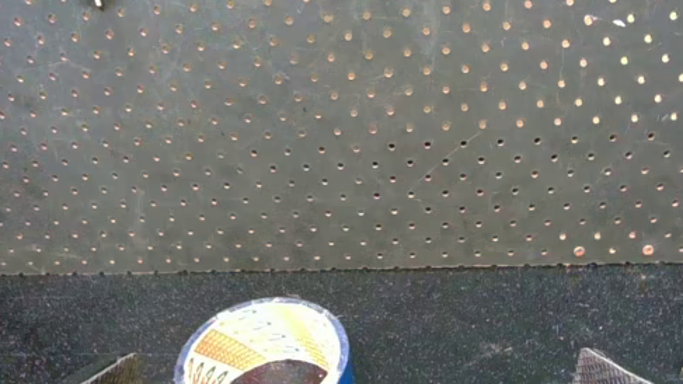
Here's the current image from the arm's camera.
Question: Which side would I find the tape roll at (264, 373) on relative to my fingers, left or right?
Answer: left

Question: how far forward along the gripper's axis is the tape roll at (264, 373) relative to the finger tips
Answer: 5.4 inches

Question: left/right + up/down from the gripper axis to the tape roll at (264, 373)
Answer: left by 2.5 inches and down by 6.0 inches

